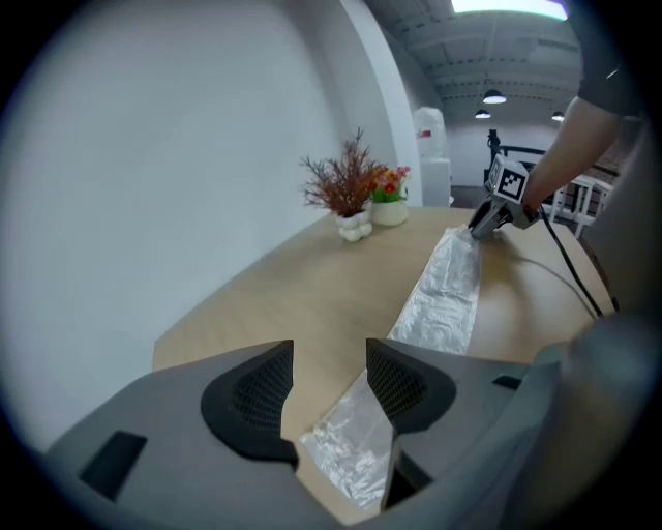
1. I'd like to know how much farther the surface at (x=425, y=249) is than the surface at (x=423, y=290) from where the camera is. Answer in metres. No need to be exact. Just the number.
0.09
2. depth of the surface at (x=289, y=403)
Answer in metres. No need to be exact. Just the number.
0.17
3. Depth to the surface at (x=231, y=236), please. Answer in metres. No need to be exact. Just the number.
0.52
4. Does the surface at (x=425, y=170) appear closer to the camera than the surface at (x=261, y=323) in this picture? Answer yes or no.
no
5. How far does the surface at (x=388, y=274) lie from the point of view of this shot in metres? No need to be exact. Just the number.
0.32
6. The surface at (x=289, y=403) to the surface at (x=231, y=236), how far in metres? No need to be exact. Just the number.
0.55
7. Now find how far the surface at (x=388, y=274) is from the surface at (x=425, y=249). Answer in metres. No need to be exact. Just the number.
0.12
